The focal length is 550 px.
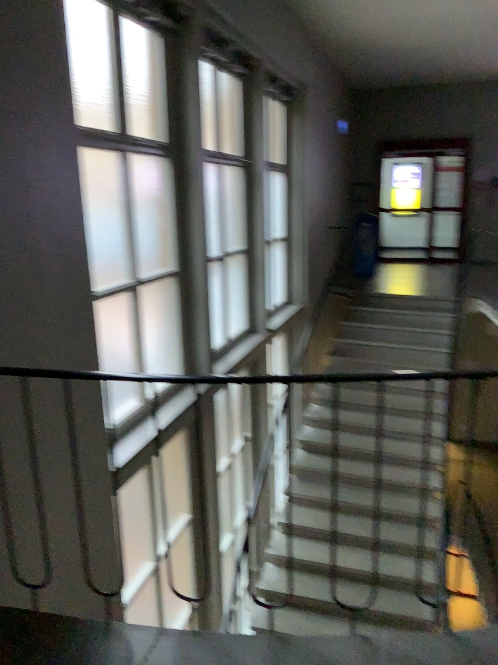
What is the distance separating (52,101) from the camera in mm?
2332

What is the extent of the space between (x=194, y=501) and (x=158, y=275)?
6.07ft

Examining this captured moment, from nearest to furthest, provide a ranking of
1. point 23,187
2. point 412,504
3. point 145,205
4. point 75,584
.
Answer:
point 412,504 < point 23,187 < point 75,584 < point 145,205

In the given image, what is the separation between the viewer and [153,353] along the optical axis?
436 centimetres

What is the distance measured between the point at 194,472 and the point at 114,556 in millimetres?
1505

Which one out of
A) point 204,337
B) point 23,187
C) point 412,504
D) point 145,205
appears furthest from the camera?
point 204,337

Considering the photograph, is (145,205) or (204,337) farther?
(204,337)

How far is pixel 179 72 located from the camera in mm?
3904

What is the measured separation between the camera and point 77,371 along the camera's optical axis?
2014mm

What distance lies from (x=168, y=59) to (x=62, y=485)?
291 cm

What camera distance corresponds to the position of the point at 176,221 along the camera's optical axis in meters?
4.18

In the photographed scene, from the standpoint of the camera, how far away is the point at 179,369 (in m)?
4.45

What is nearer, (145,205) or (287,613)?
(287,613)

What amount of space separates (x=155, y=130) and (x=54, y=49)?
1489mm

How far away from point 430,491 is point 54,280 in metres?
1.73

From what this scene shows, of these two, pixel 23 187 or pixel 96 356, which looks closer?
pixel 23 187

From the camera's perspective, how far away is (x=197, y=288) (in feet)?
14.0

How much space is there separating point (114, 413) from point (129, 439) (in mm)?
192

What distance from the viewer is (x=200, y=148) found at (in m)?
4.01

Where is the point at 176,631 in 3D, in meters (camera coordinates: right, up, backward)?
(-0.24, -1.04, -1.87)

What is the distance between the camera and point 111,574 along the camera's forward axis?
9.80 feet

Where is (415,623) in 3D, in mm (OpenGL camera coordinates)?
(562, -1002, -1858)

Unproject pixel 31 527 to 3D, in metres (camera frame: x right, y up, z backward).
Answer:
(-0.89, -0.83, -2.28)
